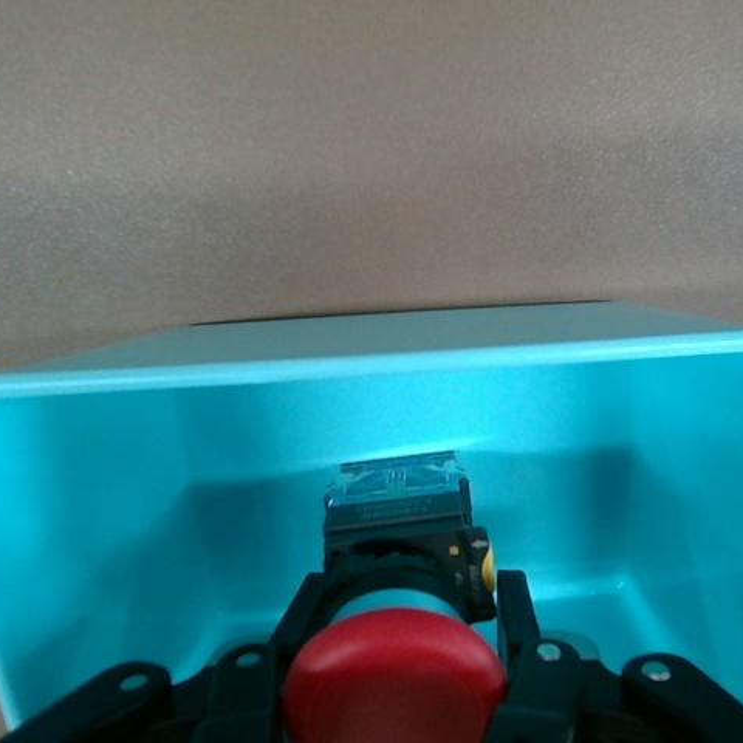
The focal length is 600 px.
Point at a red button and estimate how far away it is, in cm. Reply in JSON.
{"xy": [389, 674], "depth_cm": 9.7}
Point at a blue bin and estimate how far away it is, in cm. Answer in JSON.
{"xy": [144, 479], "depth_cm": 14.9}
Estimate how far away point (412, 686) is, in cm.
9.7
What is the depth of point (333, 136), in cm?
14.8
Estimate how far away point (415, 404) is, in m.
0.168
